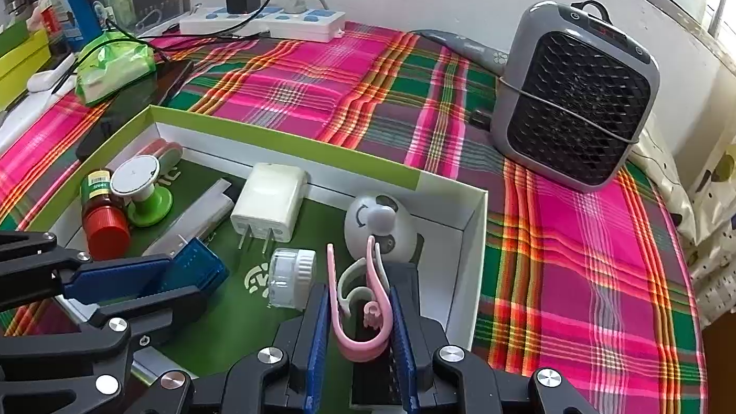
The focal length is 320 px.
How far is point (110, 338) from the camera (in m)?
0.077
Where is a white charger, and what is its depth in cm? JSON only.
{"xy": [269, 202], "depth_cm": 16.3}
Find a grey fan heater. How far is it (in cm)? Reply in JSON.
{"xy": [578, 86], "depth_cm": 16.6}
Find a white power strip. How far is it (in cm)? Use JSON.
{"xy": [319, 24], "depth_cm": 35.1}
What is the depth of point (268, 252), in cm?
16.5
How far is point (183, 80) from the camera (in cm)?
28.2
